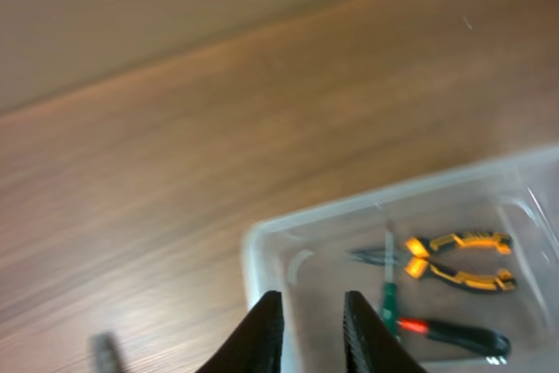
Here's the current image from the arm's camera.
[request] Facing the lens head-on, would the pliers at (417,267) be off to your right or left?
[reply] left
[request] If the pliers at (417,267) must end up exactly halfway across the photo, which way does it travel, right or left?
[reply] left
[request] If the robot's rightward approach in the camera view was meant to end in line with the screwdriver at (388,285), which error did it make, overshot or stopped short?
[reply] stopped short
